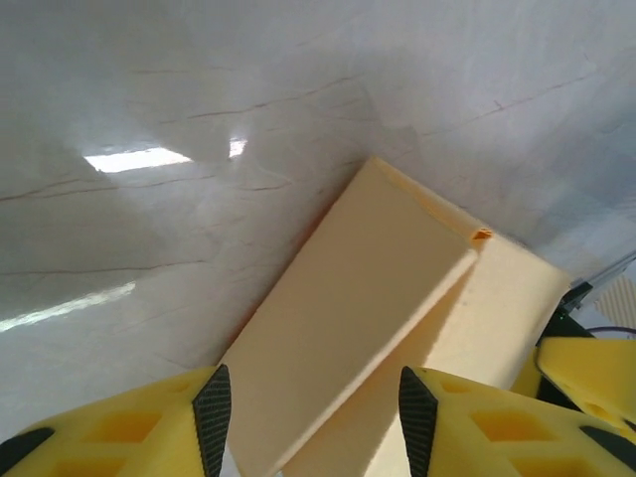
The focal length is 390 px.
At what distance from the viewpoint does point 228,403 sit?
90 mm

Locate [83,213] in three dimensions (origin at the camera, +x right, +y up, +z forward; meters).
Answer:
(-0.047, 0.005, 0.079)

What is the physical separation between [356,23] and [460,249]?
5.6 cm

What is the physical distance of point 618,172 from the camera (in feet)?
0.896

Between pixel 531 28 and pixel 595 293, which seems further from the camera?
pixel 595 293

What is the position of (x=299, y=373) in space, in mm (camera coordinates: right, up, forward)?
(-4, -39, 115)

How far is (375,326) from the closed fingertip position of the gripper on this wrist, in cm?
2.2

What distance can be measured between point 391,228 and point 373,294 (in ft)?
0.059

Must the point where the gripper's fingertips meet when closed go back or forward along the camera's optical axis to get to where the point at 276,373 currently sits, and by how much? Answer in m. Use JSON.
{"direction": "forward", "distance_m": 0.027}

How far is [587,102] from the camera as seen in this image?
0.174 m

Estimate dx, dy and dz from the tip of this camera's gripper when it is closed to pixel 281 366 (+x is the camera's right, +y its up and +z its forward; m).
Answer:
(-0.010, -0.004, 0.027)

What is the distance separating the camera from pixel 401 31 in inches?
3.68

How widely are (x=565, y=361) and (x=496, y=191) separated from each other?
83 millimetres

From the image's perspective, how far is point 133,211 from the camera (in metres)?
0.085

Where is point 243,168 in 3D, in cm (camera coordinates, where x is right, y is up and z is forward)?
(-1.6, 1.7, 9.4)

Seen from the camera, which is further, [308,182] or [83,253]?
[308,182]

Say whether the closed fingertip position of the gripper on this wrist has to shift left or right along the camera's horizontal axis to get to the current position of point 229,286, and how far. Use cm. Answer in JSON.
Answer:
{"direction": "left", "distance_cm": 2.6}

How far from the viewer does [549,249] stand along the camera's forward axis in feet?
0.999

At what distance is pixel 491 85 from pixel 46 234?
132 mm

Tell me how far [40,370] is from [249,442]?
63 mm

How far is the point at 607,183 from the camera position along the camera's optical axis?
0.905 feet

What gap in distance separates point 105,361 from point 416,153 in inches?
4.50

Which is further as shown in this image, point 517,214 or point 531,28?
point 517,214

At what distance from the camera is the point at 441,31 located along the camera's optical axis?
100mm

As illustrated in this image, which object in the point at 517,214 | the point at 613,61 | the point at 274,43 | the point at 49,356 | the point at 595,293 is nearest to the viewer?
the point at 274,43

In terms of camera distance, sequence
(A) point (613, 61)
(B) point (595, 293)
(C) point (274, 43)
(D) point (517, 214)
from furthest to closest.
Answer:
(B) point (595, 293), (D) point (517, 214), (A) point (613, 61), (C) point (274, 43)

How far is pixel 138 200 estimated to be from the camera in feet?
0.276
